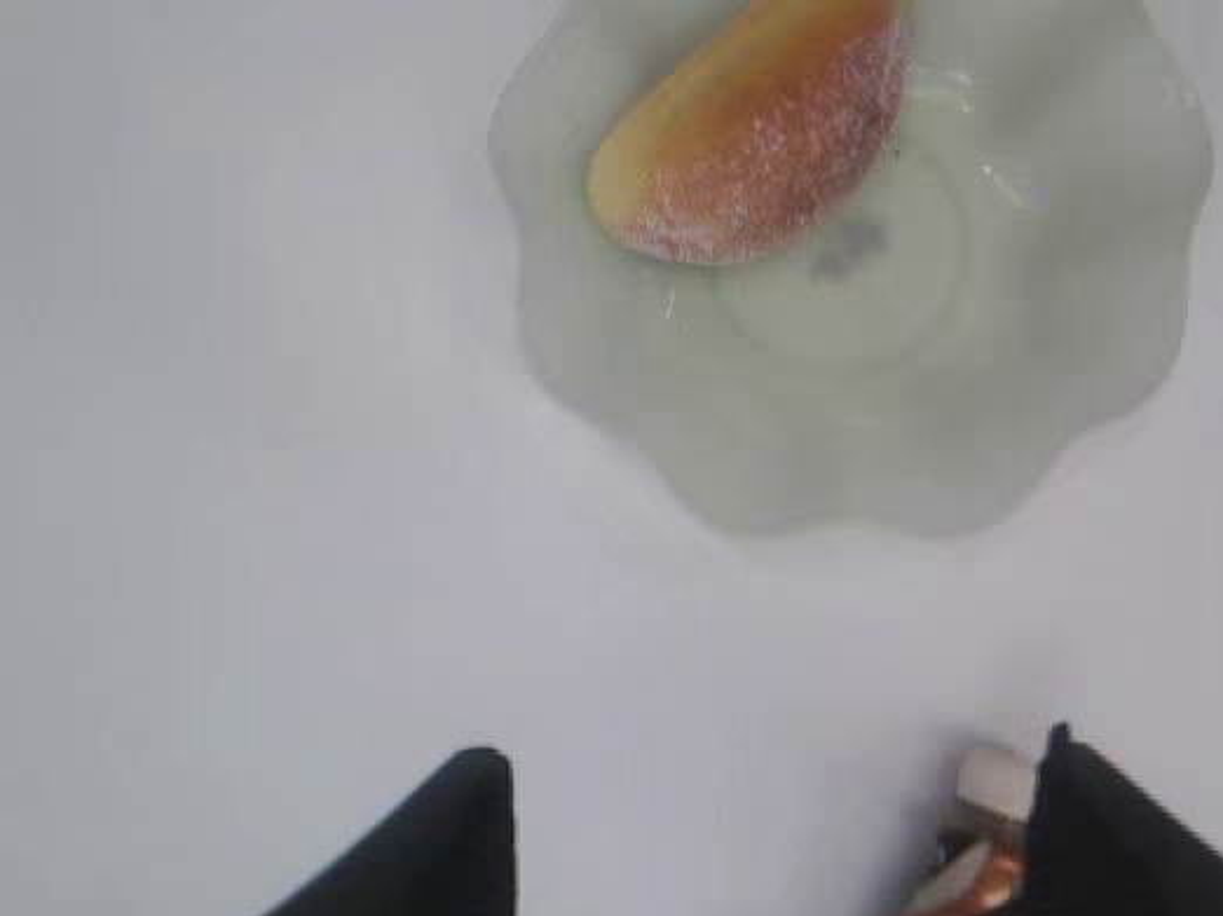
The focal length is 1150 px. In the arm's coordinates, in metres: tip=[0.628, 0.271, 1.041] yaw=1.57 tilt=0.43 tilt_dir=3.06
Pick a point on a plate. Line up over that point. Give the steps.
Plate: at (893, 373)
Going straight down, the gripper lands at: (730, 665)
Offset right in the image ≈ 0.055 m
Offset up in the image ≈ 0.101 m
Image right, in the arm's axes = (cos(yaw), sin(yaw)) = (cos(1.57), sin(1.57)) = (0.001, 1.000)
Image up, in the arm's axes = (-sin(yaw), cos(yaw)) = (-1.000, 0.001)
Move = offset right × image right + offset up × image up = 0.055 × (0.001, 1.000) + 0.101 × (-1.000, 0.001) = (-0.101, 0.055) m
Goal = tip + move = (0.628, 0.271) + (-0.101, 0.055) = (0.527, 0.326) m
Length of the move = √((-0.101)² + 0.055²) = 0.115 m
Lined up before moving (within 0.02 m)? 0.115 ≥ 0.02, so no
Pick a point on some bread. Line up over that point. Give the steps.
Bread: at (767, 127)
Going straight down, the gripper lands at: (730, 665)
Offset right in the image ≈ 0.007 m
Offset up in the image ≈ 0.160 m
Image right, in the arm's axes = (cos(yaw), sin(yaw)) = (cos(1.57), sin(1.57)) = (0.001, 1.000)
Image up, in the arm's axes = (-sin(yaw), cos(yaw)) = (-1.000, 0.001)
Move = offset right × image right + offset up × image up = 0.007 × (0.001, 1.000) + 0.160 × (-1.000, 0.001) = (-0.160, 0.007) m
Goal = tip + move = (0.628, 0.271) + (-0.160, 0.007) = (0.468, 0.278) m
Length of the move = √((-0.160)² + 0.007²) = 0.160 m
Lined up before moving (within 0.02 m)? 0.160 ≥ 0.02, so no
